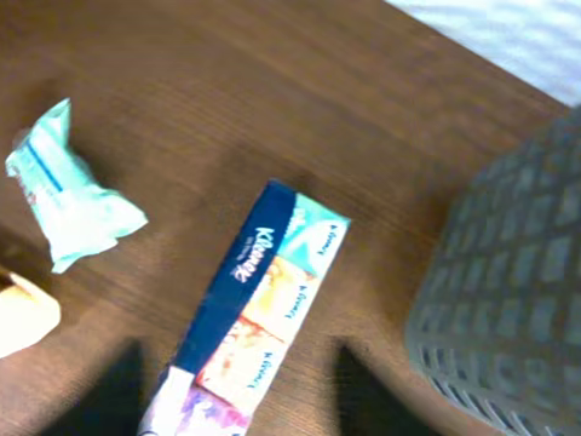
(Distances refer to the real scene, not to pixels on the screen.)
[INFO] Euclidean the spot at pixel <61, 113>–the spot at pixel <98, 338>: 7.0 inches
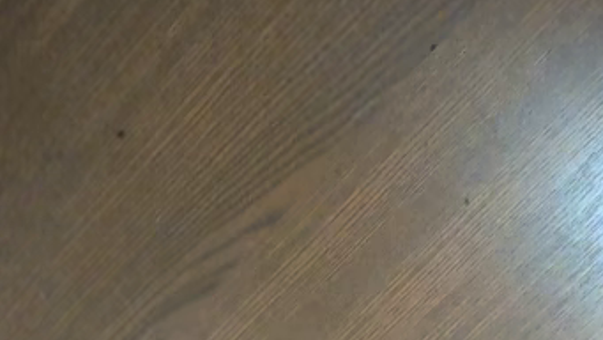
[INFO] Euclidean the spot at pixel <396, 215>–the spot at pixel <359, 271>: 1.5 inches
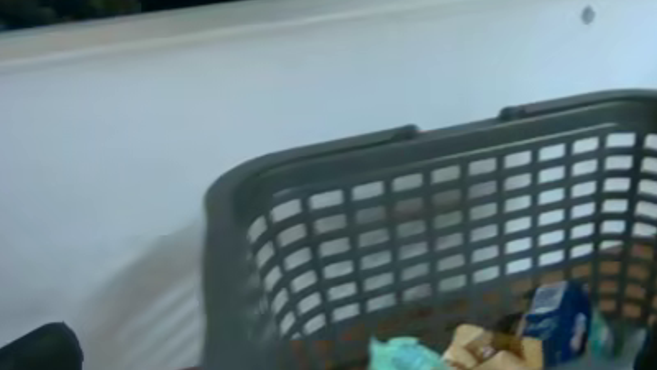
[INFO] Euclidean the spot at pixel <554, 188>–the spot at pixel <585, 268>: 4.4 inches
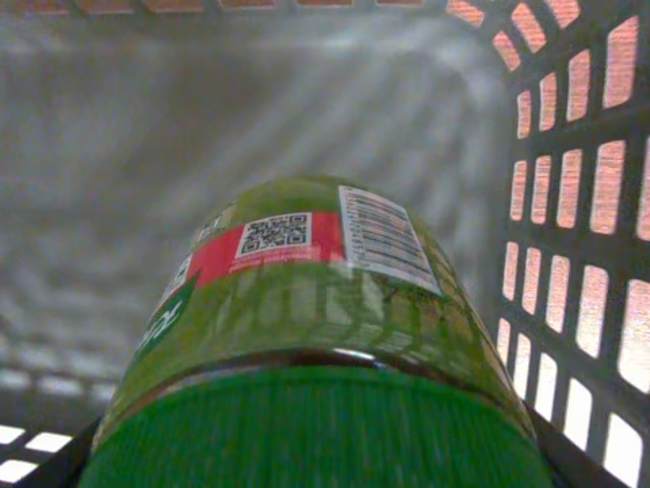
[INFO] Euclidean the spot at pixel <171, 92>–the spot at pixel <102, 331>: 5.7 inches
